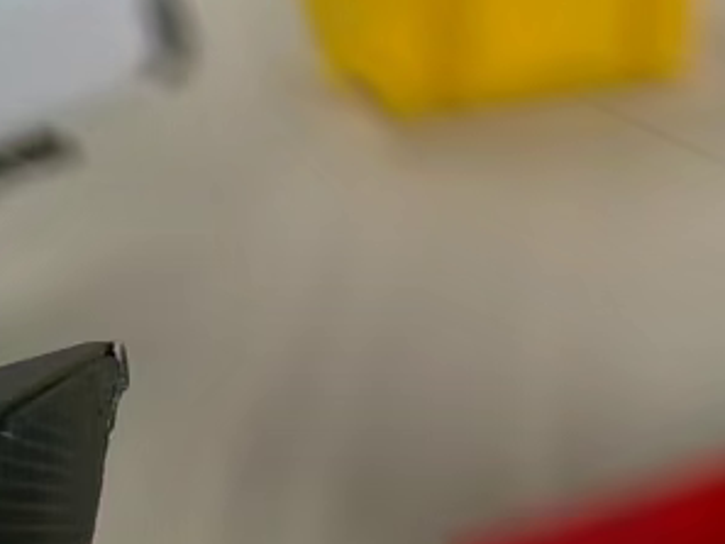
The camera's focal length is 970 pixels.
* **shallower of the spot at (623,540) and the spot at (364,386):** the spot at (623,540)
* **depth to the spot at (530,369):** 299 mm
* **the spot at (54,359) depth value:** 91 mm
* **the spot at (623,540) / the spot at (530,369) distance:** 87 mm
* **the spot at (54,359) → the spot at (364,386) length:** 212 mm
